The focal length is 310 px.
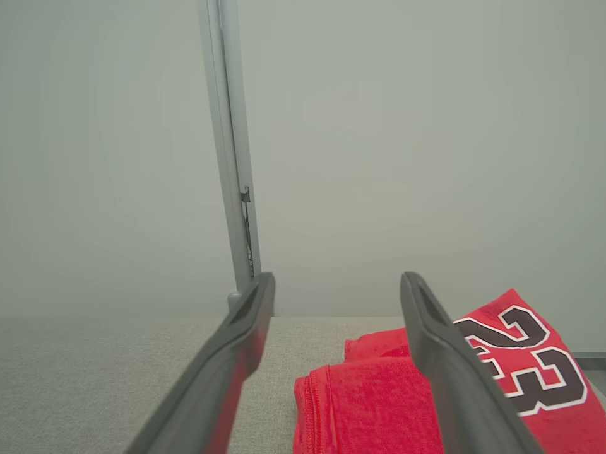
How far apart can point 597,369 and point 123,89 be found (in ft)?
4.422

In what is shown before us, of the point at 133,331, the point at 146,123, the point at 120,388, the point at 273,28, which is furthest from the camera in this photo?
the point at 146,123

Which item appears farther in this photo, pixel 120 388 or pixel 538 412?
pixel 120 388

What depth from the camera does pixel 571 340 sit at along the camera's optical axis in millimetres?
720

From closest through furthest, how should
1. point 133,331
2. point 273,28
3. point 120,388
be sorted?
point 120,388, point 133,331, point 273,28

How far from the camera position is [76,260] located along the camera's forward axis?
2.626 feet

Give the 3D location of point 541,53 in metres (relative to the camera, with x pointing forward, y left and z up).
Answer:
(0.565, -0.449, 0.331)

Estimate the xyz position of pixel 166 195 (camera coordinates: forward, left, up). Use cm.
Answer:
(73.2, 30.6, 6.8)

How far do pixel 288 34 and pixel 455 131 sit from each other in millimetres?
373

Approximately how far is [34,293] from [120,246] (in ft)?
0.990

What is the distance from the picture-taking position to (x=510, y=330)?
9.30 inches

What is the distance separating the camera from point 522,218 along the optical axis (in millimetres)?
653

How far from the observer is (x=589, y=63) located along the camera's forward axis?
55.8 centimetres

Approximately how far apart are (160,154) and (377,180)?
1.536 ft

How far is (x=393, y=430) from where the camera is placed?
0.682 feet

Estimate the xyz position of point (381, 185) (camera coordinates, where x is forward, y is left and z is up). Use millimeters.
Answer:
(671, -168, 91)

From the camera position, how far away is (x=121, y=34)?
646 millimetres

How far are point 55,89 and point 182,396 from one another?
33.54 inches

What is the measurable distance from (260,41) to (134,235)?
510 mm

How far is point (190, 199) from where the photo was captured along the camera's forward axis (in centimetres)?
72.9

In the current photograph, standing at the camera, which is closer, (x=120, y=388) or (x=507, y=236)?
(x=120, y=388)

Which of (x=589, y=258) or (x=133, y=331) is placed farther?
(x=589, y=258)

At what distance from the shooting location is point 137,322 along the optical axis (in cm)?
46.0
